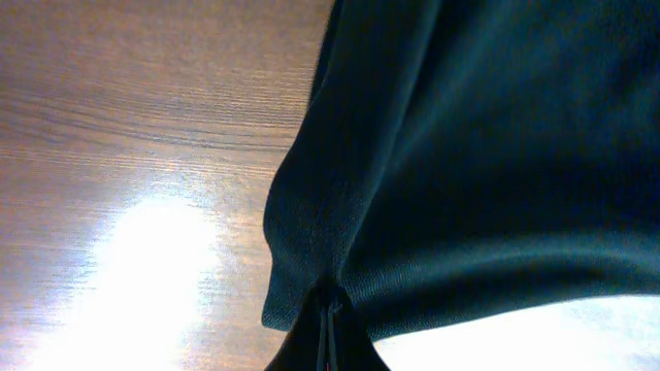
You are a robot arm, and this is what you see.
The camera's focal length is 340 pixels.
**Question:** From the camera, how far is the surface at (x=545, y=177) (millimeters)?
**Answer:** approx. 252 mm

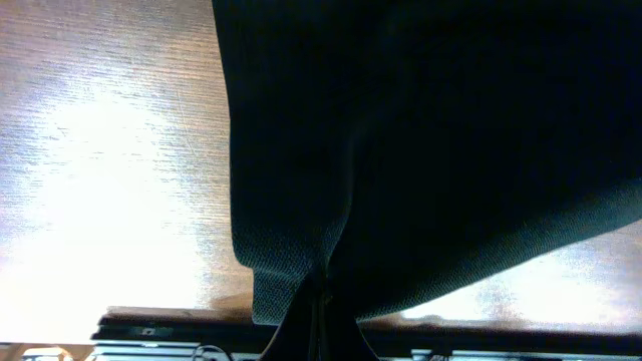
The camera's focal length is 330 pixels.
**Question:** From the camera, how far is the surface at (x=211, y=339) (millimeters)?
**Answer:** approx. 301 mm

